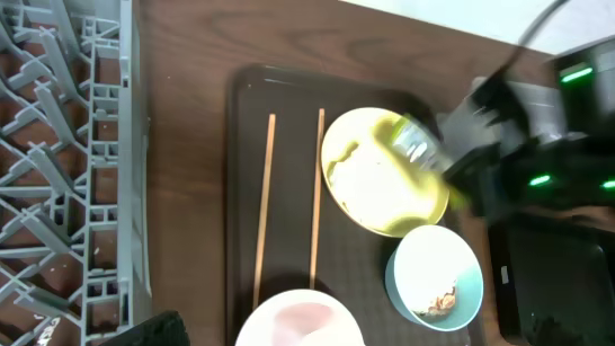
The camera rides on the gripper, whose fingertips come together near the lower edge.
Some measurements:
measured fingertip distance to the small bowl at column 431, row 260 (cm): 38.5
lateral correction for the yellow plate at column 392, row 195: right
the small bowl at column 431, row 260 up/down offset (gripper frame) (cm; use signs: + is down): 19.9
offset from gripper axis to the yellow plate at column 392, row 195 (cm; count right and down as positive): [4.4, 13.0]
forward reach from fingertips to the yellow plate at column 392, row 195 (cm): 36.6
